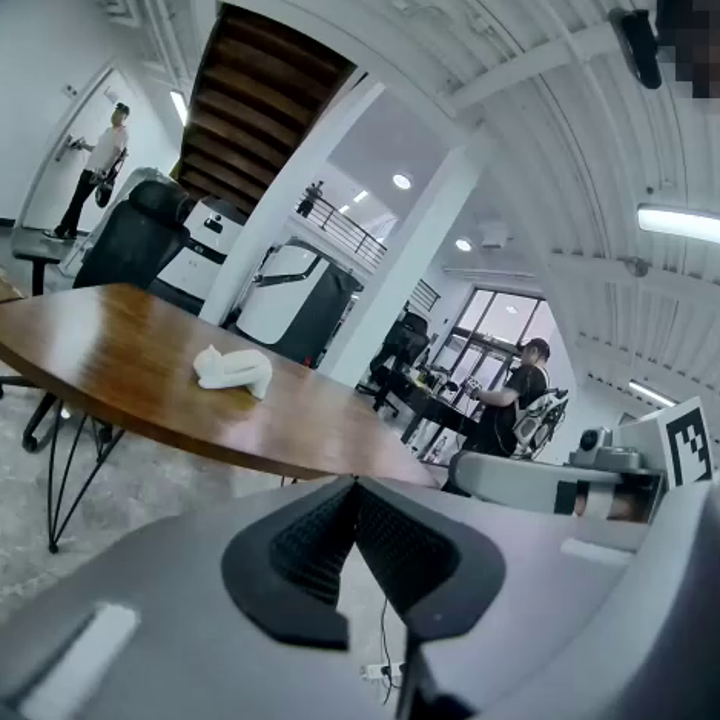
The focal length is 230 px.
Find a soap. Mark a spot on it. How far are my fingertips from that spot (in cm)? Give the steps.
Where the fingertips would meet: at (368, 471), depth ≈ 11.0 cm
Soap: at (234, 373), depth ≈ 42.1 cm
Forward = object depth − fingertip depth = 42.1 − 11.0 = 31.1 cm
Right of the fingertips ≈ -23.8 cm
Down from the fingertips ≈ -3.6 cm
Total distance = √(forward² + right² + down²) = √(31.1² + (-23.8)² + (-3.6)²) = 39.3 cm
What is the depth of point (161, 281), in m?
1.549
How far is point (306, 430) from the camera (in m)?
0.464
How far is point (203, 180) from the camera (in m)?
2.126
